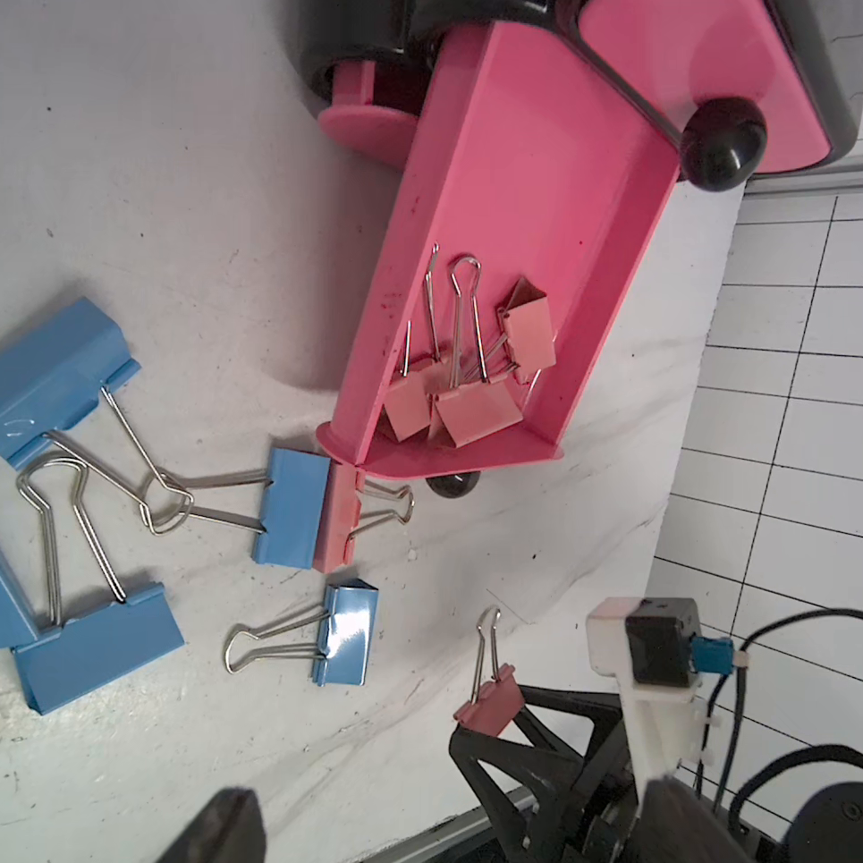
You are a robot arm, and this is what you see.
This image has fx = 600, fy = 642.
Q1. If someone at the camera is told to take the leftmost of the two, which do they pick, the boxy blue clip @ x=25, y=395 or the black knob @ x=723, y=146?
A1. The boxy blue clip

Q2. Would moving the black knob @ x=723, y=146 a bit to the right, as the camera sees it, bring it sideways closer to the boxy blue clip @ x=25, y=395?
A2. No

